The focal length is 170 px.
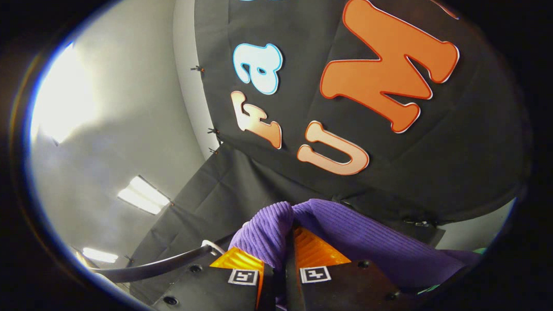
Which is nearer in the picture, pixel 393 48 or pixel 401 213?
pixel 393 48

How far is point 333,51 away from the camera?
354mm

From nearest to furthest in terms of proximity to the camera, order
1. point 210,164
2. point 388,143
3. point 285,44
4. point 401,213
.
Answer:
point 285,44 < point 388,143 < point 401,213 < point 210,164

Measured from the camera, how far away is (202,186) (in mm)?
1099

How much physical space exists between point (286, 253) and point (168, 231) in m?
1.289

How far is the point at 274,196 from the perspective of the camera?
110.6 cm

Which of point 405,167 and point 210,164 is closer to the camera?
point 405,167

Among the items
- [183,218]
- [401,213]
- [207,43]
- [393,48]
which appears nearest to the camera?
[393,48]

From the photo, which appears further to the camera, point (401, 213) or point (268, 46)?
point (401, 213)

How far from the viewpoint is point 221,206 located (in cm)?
104.7

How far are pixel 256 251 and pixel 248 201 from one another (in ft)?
3.466

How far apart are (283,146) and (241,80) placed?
1.421 ft

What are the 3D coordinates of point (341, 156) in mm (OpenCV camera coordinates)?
(282, 6, 683)

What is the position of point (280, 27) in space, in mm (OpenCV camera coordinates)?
(13, -454, 367)

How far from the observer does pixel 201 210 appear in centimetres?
101.3

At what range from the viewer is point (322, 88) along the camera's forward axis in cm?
47.2

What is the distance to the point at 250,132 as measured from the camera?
3.113 feet

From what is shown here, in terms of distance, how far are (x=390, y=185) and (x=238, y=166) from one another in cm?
101.1

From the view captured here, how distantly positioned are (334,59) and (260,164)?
97.7 cm

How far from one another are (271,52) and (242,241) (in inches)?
23.68

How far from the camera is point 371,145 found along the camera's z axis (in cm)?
53.6

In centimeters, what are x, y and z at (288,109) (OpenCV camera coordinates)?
(4.8, -21.2, 63.8)

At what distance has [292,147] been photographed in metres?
0.832
